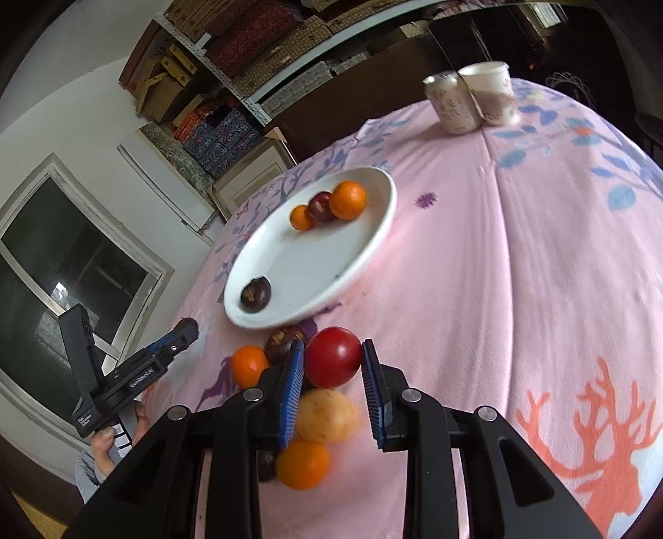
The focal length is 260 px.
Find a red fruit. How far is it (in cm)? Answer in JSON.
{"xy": [333, 361], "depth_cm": 11.4}
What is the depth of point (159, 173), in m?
1.18
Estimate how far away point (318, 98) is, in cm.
93.2
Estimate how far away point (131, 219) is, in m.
1.05
